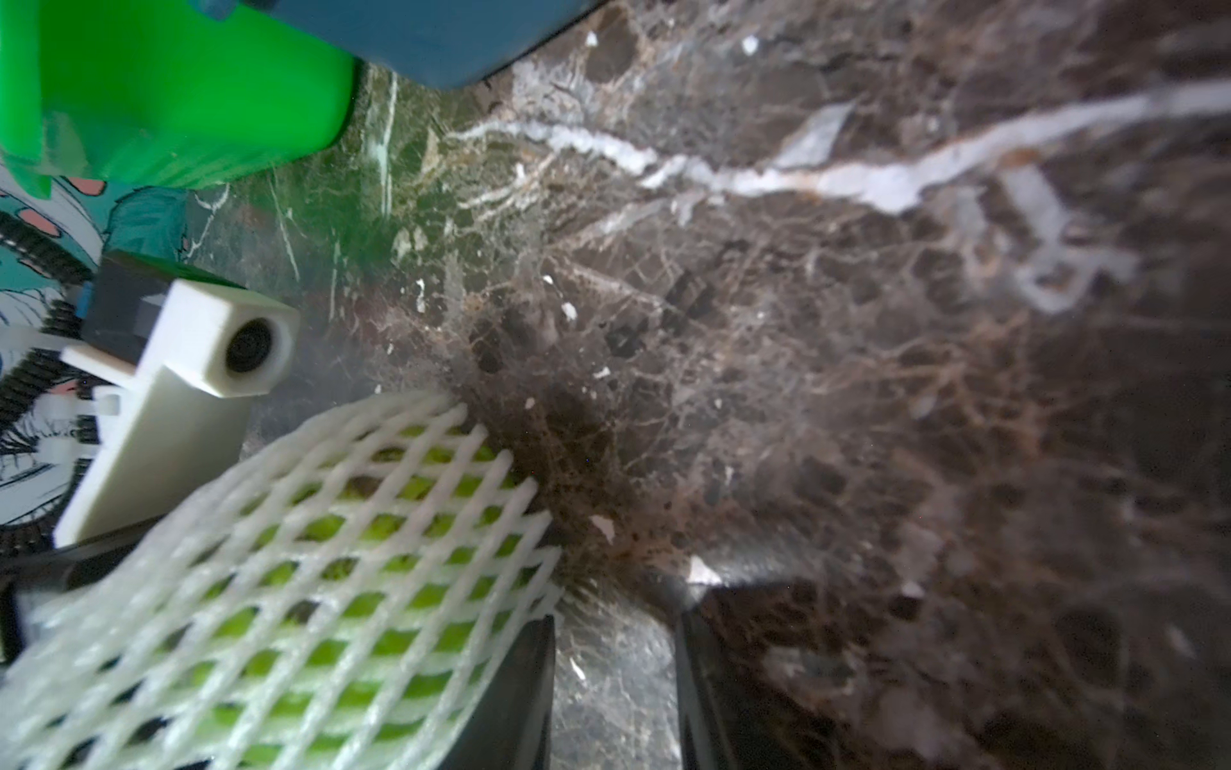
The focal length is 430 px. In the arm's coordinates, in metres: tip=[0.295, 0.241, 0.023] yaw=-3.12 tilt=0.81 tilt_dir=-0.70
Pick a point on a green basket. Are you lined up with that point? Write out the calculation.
Green basket: pixel (143, 92)
Where the gripper would land if lowered vertically: (643, 621)
Offset right in the image ≈ -0.160 m
Offset up in the image ≈ 0.149 m
Image right, in the arm's axes = (cos(yaw), sin(yaw)) = (cos(-3.12), sin(-3.12)) = (-1.000, -0.022)
Image up, in the arm's axes = (-sin(yaw), cos(yaw)) = (0.022, -1.000)
Move = offset right · image right + offset up · image up = -0.160 · (-1.000, -0.022) + 0.149 · (0.022, -1.000) = (0.163, -0.145) m
New position = tip + move = (0.295, 0.241) + (0.163, -0.145) = (0.458, 0.096) m
Length of the move = √(0.163² + (-0.145)²) = 0.218 m
Lined up (within 0.02 m)? 0.218 ≥ 0.02, so no
